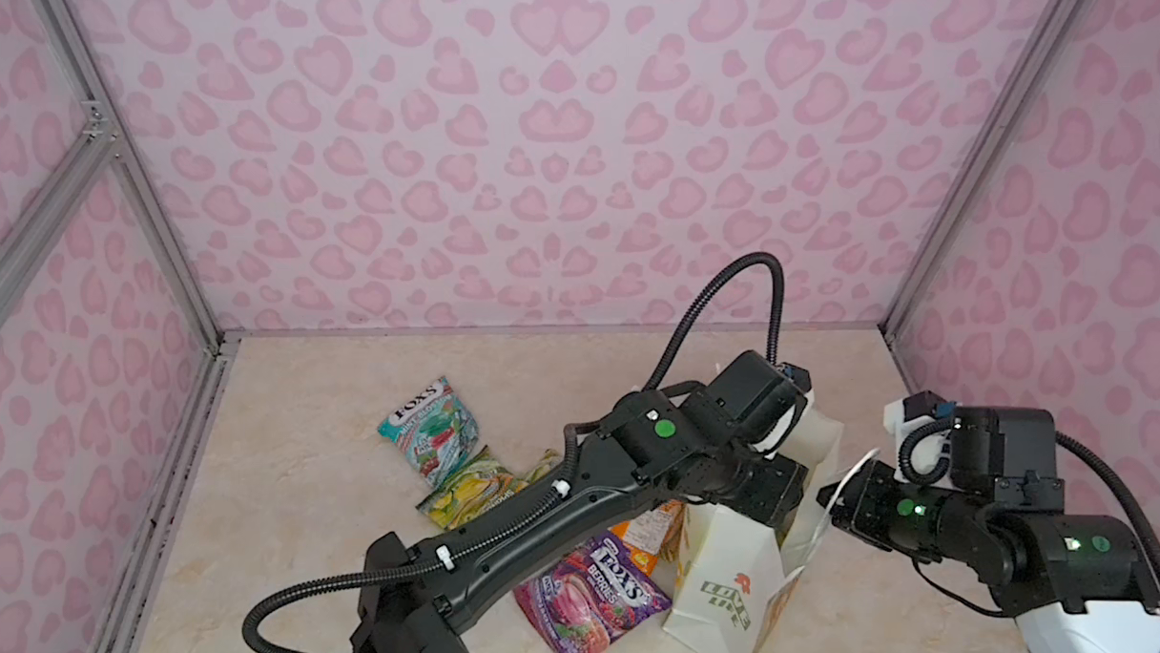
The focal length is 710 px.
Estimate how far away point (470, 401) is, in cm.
114.2
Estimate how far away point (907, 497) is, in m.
0.61
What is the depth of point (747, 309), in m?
1.24
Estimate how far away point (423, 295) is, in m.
1.21
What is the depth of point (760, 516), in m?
0.66
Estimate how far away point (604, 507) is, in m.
0.53
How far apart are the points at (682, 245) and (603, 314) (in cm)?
18.2
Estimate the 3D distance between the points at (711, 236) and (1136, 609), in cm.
79.1
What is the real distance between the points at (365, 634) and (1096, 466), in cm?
60.5
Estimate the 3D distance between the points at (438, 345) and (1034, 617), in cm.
91.6
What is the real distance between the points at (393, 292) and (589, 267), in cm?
33.0
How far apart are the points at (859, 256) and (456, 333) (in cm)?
68.1
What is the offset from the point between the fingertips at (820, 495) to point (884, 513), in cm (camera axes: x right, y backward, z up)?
1.0, 10.8, 0.0
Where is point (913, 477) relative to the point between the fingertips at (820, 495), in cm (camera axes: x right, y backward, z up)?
2.6, 12.3, 3.2
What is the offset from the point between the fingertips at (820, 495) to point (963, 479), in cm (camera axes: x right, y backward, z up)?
3.5, 17.8, 3.7
